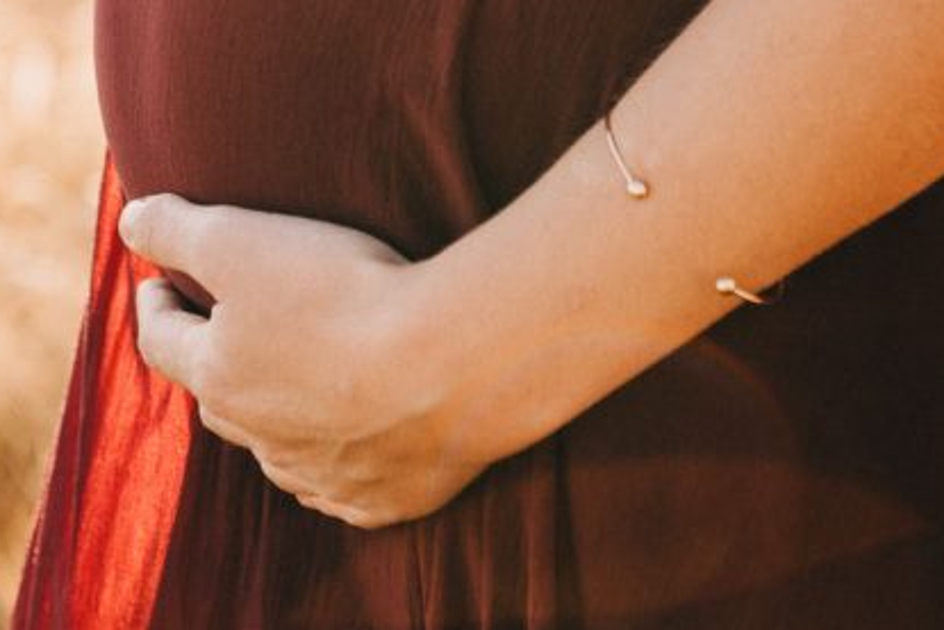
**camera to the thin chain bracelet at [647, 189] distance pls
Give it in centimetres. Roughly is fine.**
That's 75 cm.

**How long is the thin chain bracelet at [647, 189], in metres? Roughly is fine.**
around 0.06 m

